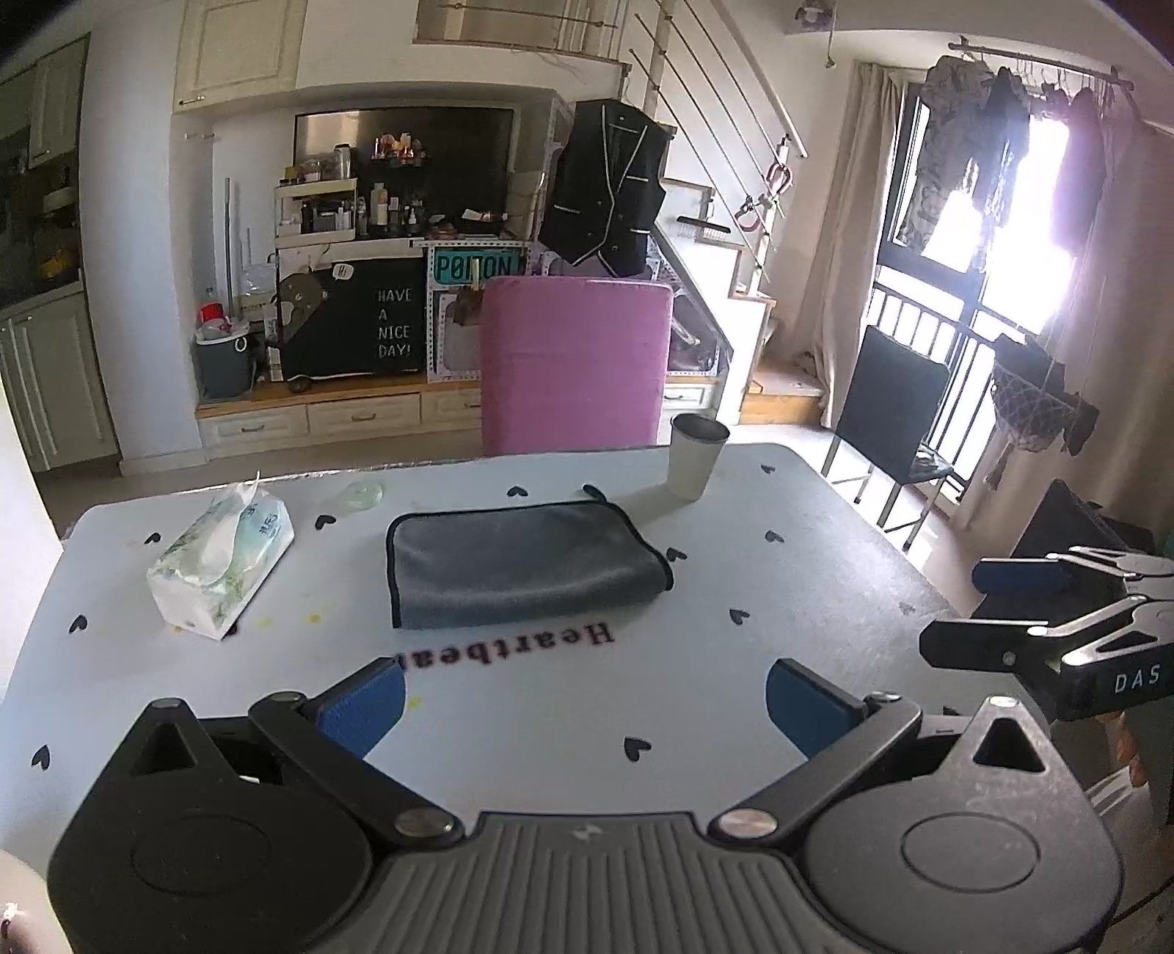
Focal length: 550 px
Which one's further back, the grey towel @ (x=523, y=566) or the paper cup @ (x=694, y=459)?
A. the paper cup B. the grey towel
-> A.
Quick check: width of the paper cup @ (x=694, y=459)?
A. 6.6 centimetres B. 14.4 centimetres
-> A.
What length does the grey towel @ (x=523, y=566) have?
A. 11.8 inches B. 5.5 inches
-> A.
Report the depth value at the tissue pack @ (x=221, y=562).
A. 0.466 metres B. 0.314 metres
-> A.
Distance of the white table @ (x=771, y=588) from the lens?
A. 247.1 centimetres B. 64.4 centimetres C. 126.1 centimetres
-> B.
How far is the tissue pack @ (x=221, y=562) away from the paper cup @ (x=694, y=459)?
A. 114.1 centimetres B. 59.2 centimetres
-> B.
